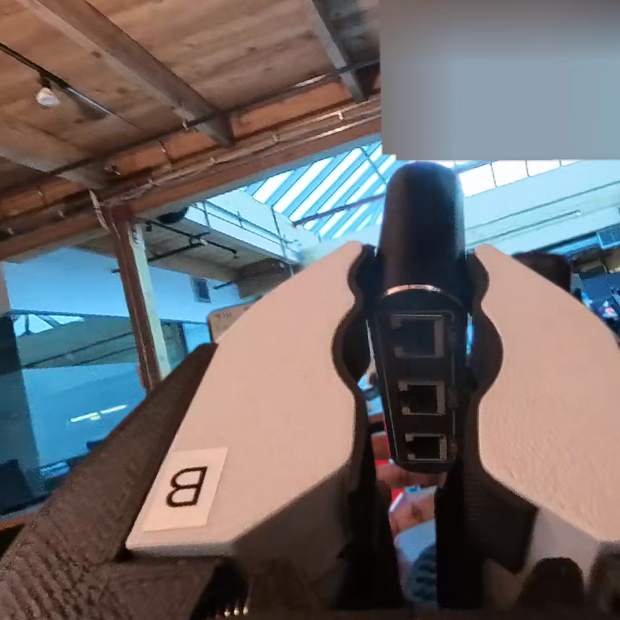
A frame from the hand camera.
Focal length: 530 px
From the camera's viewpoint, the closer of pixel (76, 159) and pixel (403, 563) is pixel (403, 563).
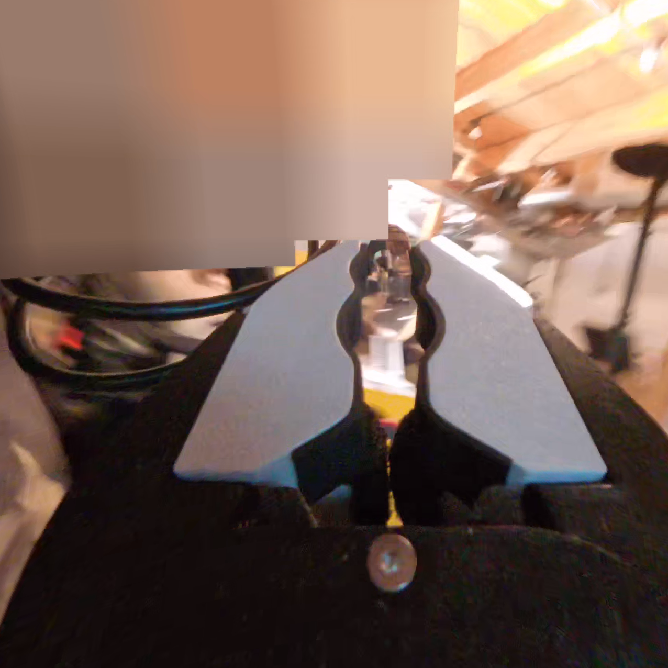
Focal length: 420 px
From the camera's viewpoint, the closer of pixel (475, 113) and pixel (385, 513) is pixel (385, 513).
